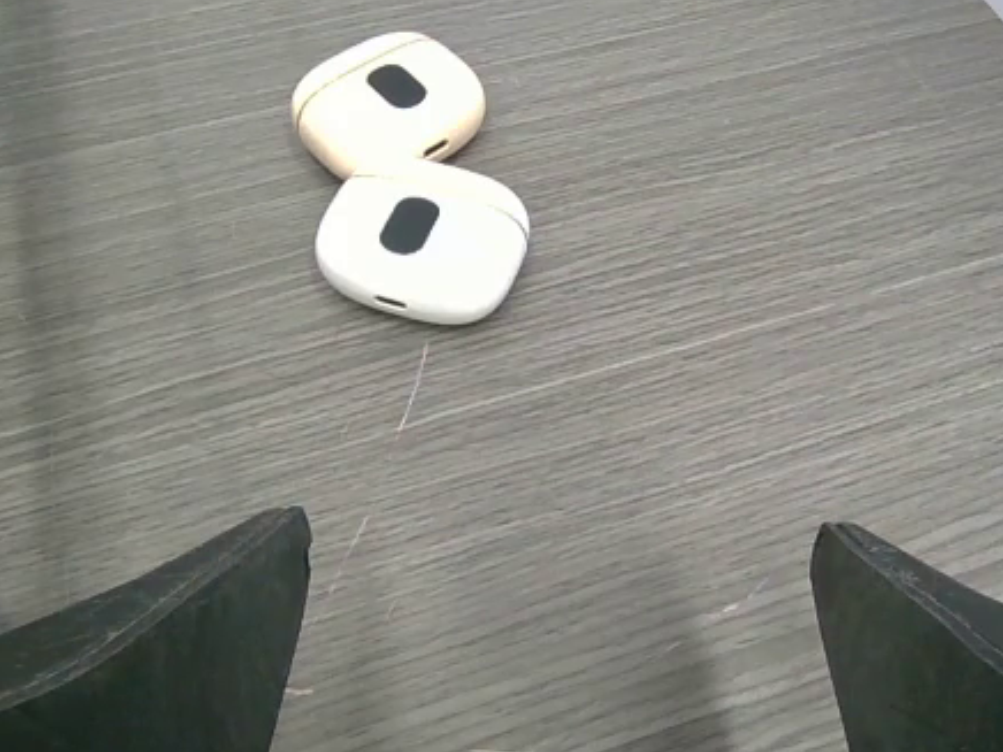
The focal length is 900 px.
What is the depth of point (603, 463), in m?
0.22
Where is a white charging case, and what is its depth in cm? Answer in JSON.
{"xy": [422, 240], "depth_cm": 22.8}
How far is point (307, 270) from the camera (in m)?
0.25
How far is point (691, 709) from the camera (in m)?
0.19
